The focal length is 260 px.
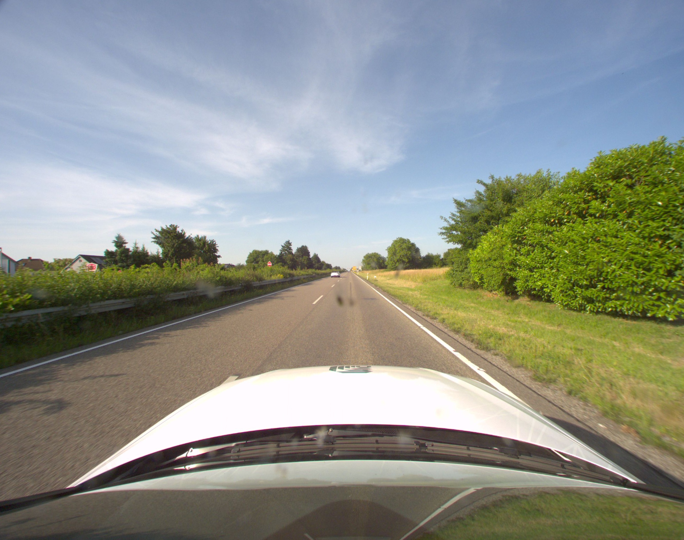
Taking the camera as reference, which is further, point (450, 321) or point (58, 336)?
point (450, 321)

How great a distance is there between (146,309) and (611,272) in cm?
1300

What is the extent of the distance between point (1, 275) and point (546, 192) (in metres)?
16.6

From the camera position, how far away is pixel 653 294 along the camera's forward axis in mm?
5887

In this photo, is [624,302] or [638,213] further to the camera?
[624,302]

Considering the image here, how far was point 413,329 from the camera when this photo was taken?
21.4 ft

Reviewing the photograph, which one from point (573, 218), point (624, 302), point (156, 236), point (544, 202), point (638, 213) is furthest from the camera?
point (156, 236)

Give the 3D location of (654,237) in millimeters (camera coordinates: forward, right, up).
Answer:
(5725, 6888, 676)

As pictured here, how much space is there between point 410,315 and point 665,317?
19.1ft

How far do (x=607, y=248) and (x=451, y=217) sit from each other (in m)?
11.5

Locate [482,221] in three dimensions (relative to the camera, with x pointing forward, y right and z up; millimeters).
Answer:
(15453, 8191, 2777)

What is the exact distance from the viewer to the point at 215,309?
1064cm

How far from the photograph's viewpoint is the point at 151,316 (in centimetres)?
839

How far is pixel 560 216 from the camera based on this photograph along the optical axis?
786 centimetres

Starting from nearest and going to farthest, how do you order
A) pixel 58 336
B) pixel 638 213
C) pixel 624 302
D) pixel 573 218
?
1. pixel 58 336
2. pixel 638 213
3. pixel 624 302
4. pixel 573 218

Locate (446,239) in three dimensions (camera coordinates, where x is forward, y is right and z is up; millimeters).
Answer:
(17772, 6918, 1963)

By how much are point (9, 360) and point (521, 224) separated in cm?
1381

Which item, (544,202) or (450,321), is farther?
(544,202)

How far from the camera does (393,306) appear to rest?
1074 centimetres

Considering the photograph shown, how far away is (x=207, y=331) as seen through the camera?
6599mm

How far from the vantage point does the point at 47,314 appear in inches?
212

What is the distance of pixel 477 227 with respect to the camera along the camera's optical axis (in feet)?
51.8

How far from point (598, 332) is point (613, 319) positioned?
1537 mm
